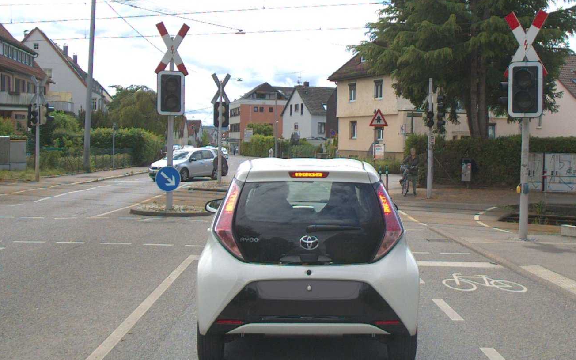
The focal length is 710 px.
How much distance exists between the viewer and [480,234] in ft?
47.1

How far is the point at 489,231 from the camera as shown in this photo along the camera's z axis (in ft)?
51.1

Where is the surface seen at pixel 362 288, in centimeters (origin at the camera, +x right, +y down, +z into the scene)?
(51, 71, 492)

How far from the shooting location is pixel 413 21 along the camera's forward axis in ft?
89.6

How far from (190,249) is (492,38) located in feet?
53.9

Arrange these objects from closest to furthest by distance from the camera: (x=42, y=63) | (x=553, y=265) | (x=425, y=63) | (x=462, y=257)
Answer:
(x=553, y=265) → (x=462, y=257) → (x=425, y=63) → (x=42, y=63)

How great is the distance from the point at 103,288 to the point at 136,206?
12.1 m

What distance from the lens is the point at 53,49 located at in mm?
79806

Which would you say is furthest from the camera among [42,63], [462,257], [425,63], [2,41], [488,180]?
[42,63]

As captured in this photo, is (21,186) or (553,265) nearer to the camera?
(553,265)

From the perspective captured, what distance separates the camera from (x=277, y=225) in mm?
5084

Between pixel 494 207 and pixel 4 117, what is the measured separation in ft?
146

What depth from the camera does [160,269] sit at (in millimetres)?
9419

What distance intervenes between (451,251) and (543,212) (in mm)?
12064

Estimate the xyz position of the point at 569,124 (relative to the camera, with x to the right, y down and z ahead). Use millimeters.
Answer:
(23125, -4319, 57950)

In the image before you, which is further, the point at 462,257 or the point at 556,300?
the point at 462,257

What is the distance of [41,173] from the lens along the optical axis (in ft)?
109

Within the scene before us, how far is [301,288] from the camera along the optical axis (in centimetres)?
498

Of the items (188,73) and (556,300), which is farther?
(188,73)

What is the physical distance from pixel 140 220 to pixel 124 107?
198 feet

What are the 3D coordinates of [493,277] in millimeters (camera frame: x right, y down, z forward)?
(2644, 1195, 9143)

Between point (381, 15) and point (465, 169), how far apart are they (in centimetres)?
659

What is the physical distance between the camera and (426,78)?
28111 mm
